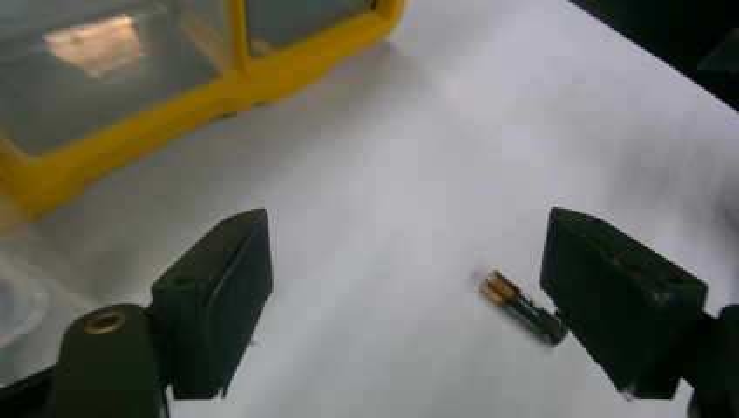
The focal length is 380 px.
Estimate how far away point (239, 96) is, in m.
0.22
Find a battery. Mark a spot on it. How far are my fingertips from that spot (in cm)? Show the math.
Where the fingertips would meet: pixel (403, 230), depth ~ 11.2 cm
Battery: pixel (523, 307), depth ~ 20.2 cm
Ahead = object depth - fingertip depth = 20.2 - 11.2 = 9.0 cm
Right of the fingertips ~ 7.3 cm
Down from the fingertips ~ 4.7 cm
Total distance = sqrt(ahead**2 + right**2 + down**2) = sqrt(9.0**2 + 7.3**2 + 4.7**2) = 12.5 cm
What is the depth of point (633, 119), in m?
0.33
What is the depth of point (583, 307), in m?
0.08
